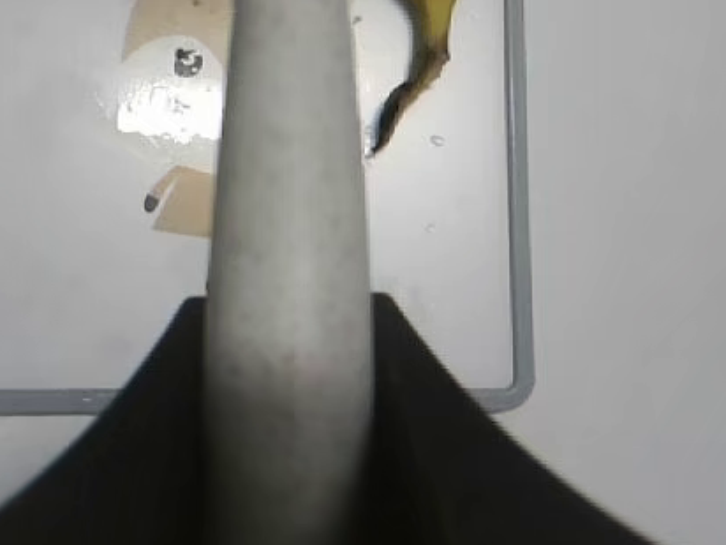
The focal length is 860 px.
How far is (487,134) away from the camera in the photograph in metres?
0.336

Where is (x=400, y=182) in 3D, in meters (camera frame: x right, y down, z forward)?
(0.015, -0.034, 0.331)

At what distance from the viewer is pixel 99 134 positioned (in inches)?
12.37

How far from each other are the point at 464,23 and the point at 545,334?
0.407 ft

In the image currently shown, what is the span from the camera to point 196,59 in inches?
12.56

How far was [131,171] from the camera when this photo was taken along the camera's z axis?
0.316 m

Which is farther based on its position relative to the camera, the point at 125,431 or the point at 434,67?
the point at 434,67

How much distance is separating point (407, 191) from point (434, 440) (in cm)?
25.1

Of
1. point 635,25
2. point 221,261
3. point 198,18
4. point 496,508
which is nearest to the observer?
point 496,508

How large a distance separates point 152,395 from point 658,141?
0.299 meters

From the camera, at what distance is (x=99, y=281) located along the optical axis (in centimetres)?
31.5

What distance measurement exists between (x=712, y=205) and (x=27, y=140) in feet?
0.869

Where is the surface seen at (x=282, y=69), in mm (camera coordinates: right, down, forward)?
(-10, -24, 102)

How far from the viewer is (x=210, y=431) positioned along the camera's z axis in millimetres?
91

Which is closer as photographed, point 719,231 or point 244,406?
point 244,406

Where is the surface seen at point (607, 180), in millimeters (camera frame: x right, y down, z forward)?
(95, -36, 345)

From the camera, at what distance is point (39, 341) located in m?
0.312

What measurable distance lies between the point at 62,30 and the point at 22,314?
0.107 m

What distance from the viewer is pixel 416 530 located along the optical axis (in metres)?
0.073

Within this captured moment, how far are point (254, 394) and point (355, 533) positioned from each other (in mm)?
17

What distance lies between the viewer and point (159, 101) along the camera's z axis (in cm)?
31.7

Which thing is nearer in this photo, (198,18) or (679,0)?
(198,18)

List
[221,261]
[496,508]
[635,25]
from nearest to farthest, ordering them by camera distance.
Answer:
[496,508] → [221,261] → [635,25]
